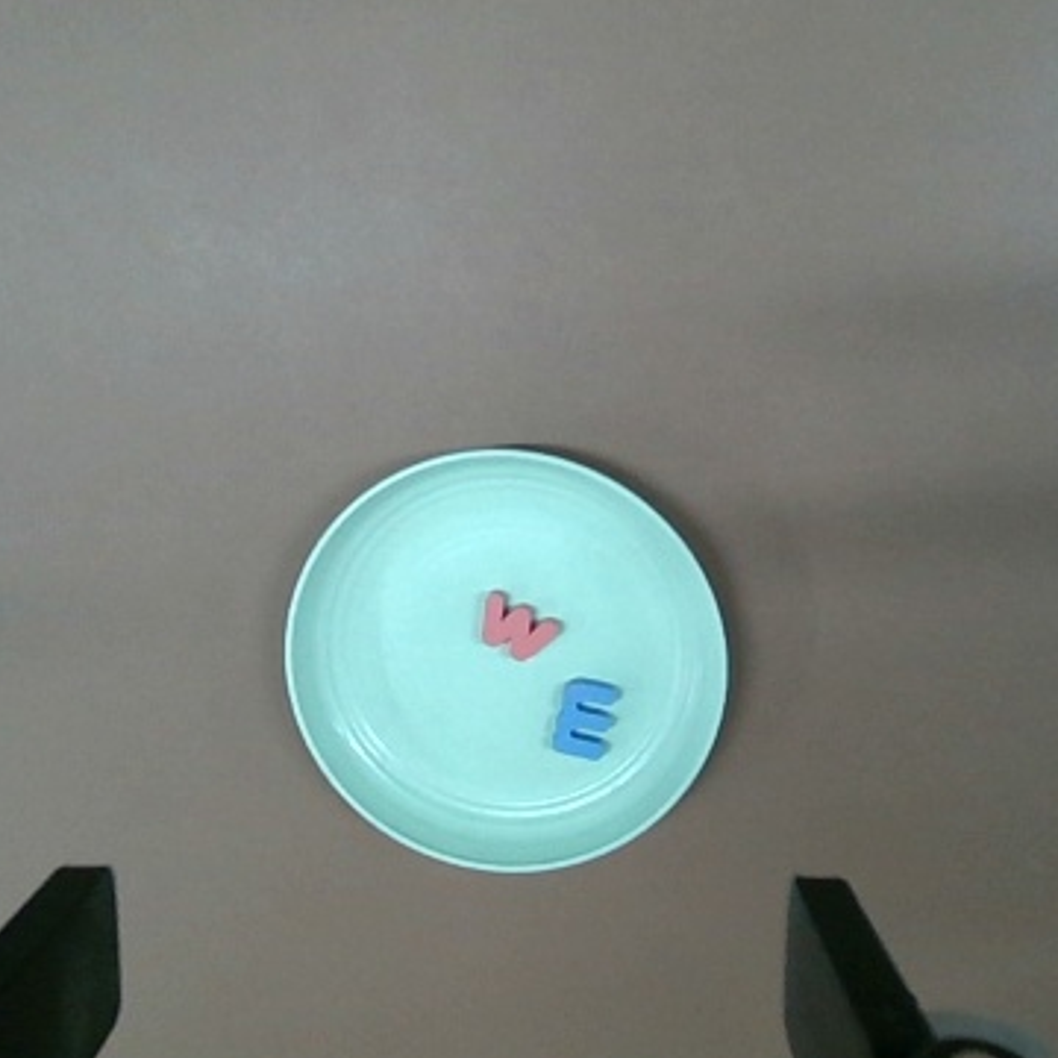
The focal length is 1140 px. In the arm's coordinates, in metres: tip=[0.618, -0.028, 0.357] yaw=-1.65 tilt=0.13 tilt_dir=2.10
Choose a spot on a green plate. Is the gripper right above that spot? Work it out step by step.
Green plate: at (421, 718)
Going straight down, the gripper lands at: (588, 513)
Offset right in the image ≈ -0.082 m
Offset up in the image ≈ -0.101 m
Image right, in the arm's axes = (cos(yaw), sin(yaw)) = (cos(-1.65), sin(-1.65)) = (-0.079, -0.997)
Image up, in the arm's axes = (-sin(yaw), cos(yaw)) = (0.997, -0.079)
Move = offset right × image right + offset up × image up = -0.082 × (-0.079, -0.997) + (-0.101) × (0.997, -0.079) = (-0.094, 0.090) m
Target = tip + move = (0.618, -0.028) + (-0.094, 0.090) = (0.524, 0.062) m
Distance to move = √((-0.094)² + 0.090²) = 0.130 m
Lined up (within 0.02 m)? 0.130 ≥ 0.02, so no
